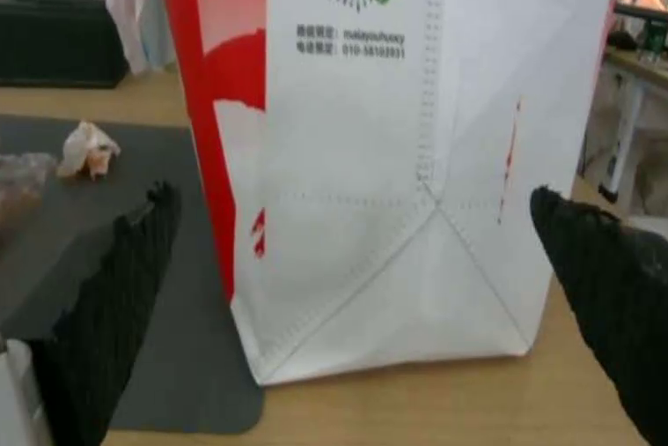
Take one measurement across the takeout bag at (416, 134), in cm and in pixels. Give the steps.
True size ≈ 23.8 cm
Edge pixels: (193, 134), (583, 134)
Apparent size = 583 − 193 = 390 px
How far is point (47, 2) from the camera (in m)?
0.699
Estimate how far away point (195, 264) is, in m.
0.370
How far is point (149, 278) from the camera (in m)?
0.103
